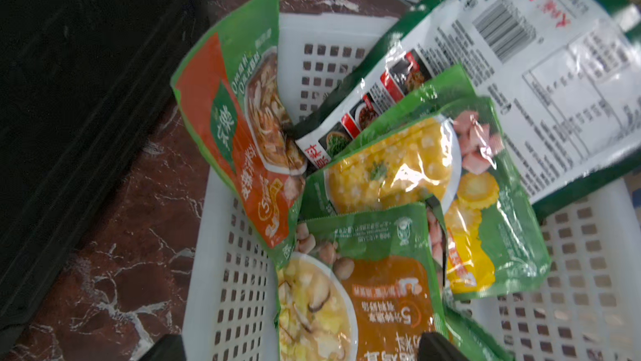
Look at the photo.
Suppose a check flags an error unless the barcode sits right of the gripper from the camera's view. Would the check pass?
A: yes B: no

A

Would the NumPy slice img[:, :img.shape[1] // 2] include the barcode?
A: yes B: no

B

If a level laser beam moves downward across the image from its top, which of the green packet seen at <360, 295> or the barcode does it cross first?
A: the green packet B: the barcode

B

